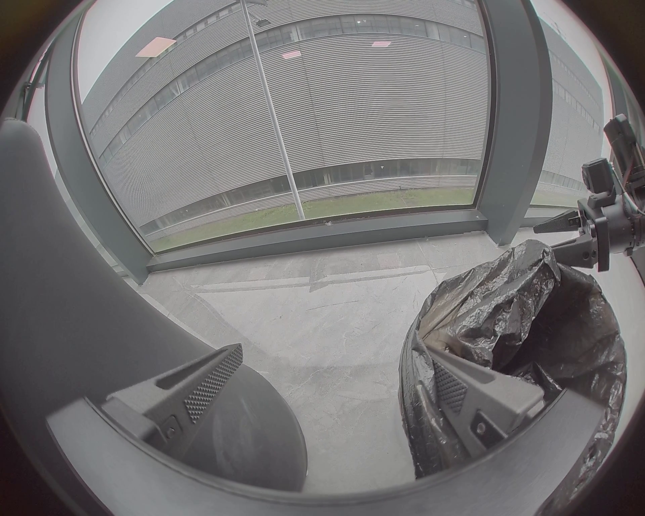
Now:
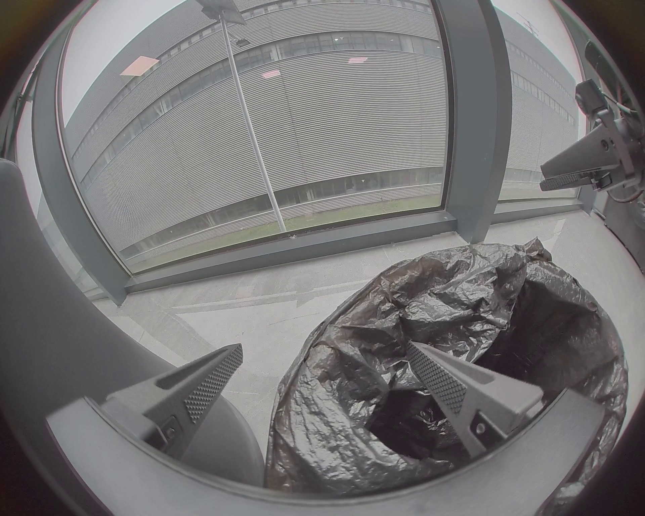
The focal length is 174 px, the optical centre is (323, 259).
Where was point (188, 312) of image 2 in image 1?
[217, 294]
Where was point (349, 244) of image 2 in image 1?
[385, 235]
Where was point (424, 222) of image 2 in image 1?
[456, 219]
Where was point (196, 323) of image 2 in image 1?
[227, 305]
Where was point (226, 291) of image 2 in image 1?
[258, 274]
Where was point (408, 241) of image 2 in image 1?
[440, 236]
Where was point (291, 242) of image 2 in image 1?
[326, 228]
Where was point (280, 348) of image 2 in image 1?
[320, 334]
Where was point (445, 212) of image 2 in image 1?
[477, 211]
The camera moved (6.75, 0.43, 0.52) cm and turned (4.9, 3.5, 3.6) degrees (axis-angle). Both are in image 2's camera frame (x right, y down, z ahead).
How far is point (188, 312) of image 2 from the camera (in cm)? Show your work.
Match in image 1: (217, 294)
Lens distortion: too large to triangulate
Depth ≈ 41.1 cm
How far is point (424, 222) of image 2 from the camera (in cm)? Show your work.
Match in image 1: (456, 219)
Lens distortion: too large to triangulate
Depth ≈ 46.2 cm
